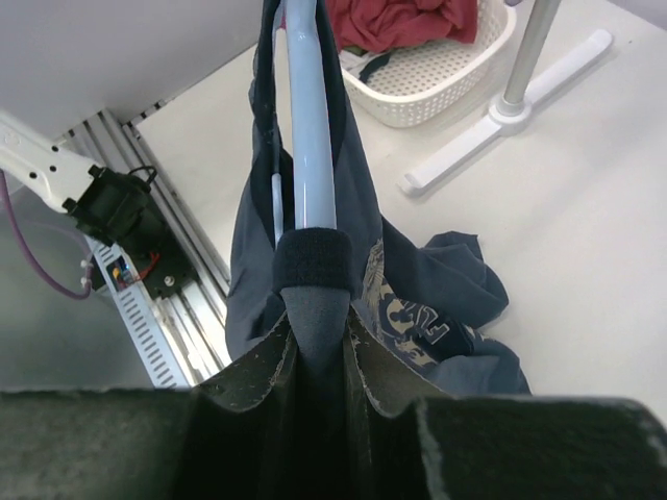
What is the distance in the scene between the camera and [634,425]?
0.106 ft

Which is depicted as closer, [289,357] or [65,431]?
[65,431]

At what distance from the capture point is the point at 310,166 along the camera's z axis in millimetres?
116

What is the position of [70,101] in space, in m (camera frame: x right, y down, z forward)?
(-0.448, -0.259, 0.687)

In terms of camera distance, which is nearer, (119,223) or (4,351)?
(119,223)

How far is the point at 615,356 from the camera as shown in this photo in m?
0.432

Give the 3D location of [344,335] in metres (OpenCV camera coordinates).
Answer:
(0.003, 0.022, 0.108)

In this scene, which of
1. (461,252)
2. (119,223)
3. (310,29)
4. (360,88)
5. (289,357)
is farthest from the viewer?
(360,88)

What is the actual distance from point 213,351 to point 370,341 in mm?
455

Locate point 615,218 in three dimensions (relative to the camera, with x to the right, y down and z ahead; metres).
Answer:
(0.342, -0.043, 0.490)

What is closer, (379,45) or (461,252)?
(461,252)

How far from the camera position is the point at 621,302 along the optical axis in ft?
1.480

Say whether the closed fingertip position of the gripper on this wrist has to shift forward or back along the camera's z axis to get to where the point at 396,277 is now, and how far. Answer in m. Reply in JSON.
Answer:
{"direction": "forward", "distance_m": 0.287}

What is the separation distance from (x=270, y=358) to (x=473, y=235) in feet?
1.481

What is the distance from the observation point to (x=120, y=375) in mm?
525

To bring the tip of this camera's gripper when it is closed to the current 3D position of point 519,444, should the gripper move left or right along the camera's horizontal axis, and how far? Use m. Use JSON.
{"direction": "right", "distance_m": 0.018}

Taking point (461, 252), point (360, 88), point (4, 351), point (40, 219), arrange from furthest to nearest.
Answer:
point (40, 219) > point (4, 351) > point (360, 88) > point (461, 252)

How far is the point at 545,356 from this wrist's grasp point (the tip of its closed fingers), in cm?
38.9

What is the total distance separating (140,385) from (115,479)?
0.558 metres

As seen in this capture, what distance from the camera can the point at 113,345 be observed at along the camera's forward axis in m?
0.544

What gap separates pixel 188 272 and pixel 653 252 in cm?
57.7

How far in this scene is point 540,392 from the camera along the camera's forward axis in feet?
1.415

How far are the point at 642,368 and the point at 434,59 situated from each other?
498mm

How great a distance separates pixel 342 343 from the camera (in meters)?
0.104

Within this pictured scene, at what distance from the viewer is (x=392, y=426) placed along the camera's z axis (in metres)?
0.045

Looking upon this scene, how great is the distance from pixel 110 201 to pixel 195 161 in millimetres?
200

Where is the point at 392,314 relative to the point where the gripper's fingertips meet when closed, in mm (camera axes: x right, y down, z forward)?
(64, 42, 272)
